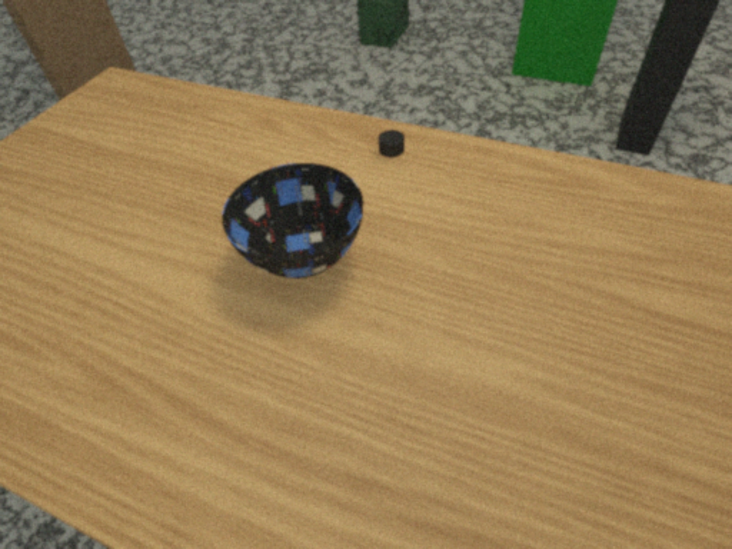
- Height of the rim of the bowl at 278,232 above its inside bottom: 0.081 metres
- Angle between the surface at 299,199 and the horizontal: 59 degrees
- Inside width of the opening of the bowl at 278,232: 0.166 metres
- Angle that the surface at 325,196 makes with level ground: 62 degrees
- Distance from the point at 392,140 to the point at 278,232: 0.238 metres
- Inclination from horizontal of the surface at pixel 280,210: 56 degrees
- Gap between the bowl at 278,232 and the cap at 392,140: 0.153 metres
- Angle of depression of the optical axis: 50 degrees
